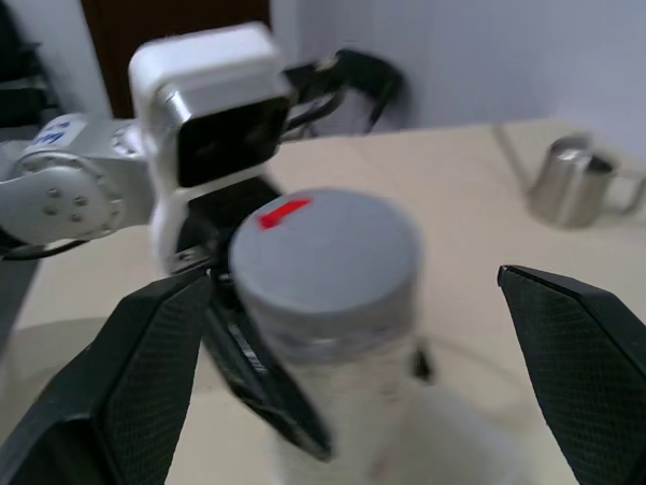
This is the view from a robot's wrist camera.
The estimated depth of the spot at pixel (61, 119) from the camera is 22.5 cm.
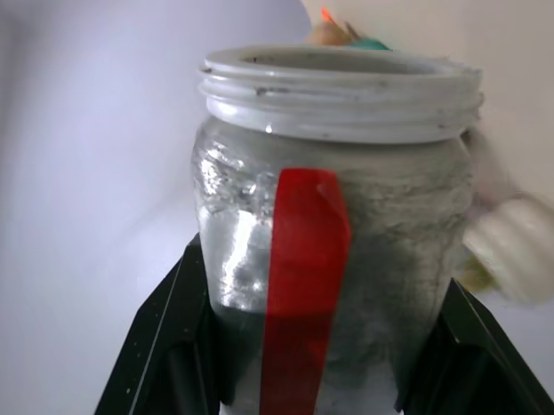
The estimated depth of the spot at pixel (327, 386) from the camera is 6.0 cm.
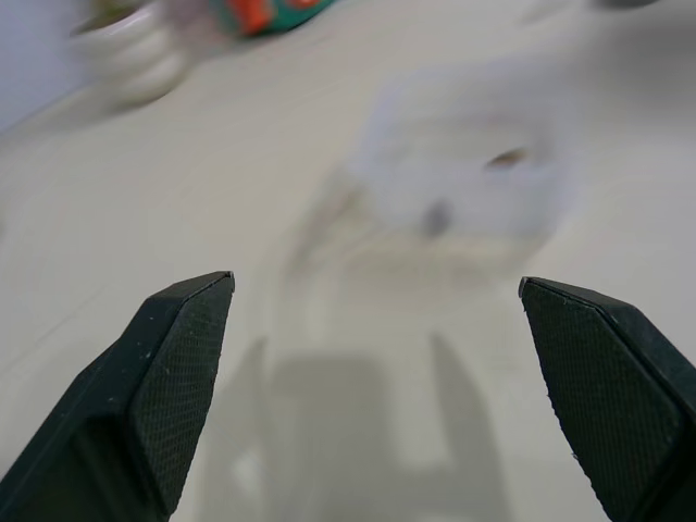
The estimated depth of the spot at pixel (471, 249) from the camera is 22.0 cm.
